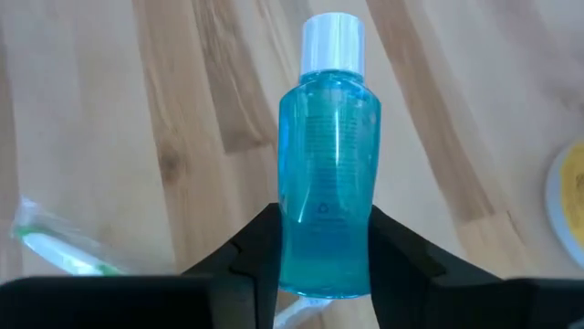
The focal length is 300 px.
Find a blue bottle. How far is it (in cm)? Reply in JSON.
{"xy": [329, 108], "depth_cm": 9.4}
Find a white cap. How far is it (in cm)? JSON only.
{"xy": [333, 37], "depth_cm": 10.0}
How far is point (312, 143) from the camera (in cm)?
9.5
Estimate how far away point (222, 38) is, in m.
0.217
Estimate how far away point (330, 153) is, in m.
0.093
